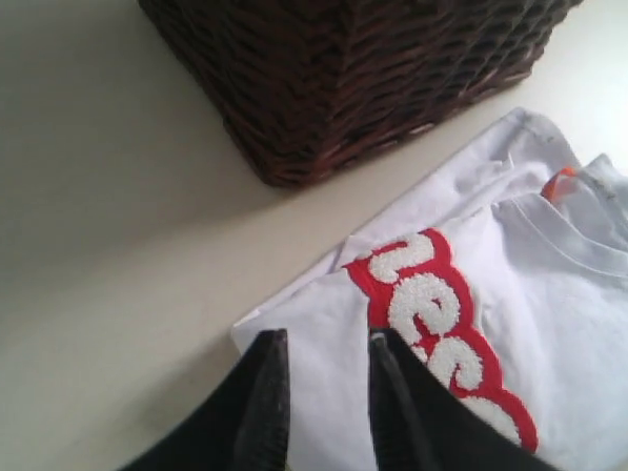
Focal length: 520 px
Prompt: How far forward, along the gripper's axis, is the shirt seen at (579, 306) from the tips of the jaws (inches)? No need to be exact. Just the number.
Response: 8

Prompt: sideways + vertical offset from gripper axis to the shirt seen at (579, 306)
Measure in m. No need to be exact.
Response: right 0.17, down 0.10

